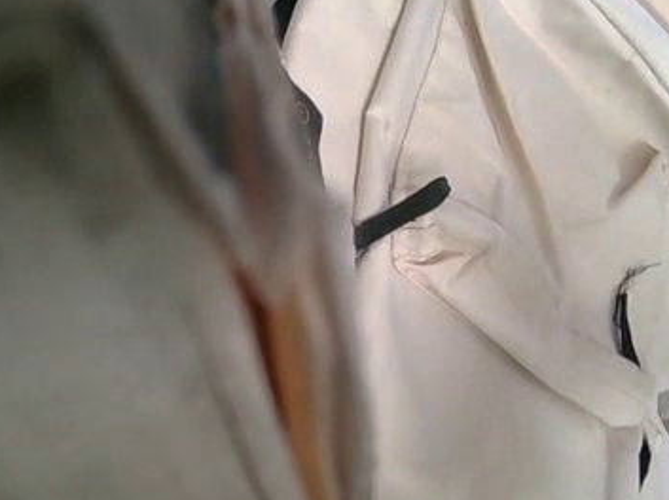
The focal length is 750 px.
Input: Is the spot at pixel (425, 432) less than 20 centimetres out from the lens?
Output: no
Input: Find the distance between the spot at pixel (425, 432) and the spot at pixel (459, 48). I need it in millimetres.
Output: 191 millimetres
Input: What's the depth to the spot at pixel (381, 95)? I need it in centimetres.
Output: 34.9 centimetres
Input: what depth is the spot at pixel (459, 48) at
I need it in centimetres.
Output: 38.6 centimetres
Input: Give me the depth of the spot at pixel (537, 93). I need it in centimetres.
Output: 41.8 centimetres
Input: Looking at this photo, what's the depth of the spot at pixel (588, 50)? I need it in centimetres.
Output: 44.5 centimetres
